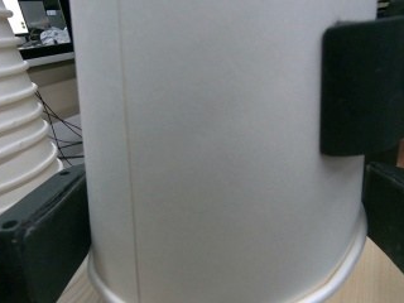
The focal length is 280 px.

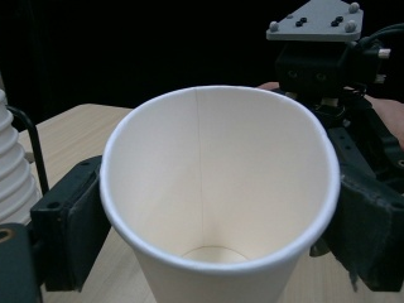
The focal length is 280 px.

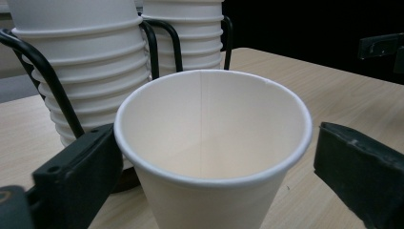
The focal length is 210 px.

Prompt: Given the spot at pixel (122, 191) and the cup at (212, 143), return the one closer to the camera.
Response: The cup at (212, 143)

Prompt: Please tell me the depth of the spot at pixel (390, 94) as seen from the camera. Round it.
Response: Roughly 0.36 meters

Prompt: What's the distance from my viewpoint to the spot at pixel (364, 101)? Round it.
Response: Roughly 0.33 meters

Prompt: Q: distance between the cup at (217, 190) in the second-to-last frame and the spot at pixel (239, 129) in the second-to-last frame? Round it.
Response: Roughly 0.04 meters

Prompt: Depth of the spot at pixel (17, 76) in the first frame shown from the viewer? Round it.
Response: Roughly 0.15 meters

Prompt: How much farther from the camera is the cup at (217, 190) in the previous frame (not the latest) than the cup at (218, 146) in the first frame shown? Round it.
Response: 0.10 meters

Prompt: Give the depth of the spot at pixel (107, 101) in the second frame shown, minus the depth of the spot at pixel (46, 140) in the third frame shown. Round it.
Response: 1.03 meters

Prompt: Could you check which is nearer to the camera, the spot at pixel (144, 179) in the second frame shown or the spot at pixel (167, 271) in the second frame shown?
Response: The spot at pixel (167, 271) in the second frame shown

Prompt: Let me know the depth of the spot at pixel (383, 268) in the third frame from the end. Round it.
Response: Roughly 0.26 meters

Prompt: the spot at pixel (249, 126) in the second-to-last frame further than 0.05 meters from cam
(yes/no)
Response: Yes

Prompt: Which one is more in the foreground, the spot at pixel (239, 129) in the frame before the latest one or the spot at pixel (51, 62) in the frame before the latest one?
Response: The spot at pixel (239, 129) in the frame before the latest one

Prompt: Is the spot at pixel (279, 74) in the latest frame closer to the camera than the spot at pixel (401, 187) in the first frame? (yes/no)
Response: No

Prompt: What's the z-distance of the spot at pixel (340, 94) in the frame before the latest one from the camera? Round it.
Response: Roughly 0.19 meters

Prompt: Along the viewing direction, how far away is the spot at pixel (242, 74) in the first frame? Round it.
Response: Roughly 0.05 meters

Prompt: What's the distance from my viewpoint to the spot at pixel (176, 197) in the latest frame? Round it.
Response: Roughly 0.06 meters

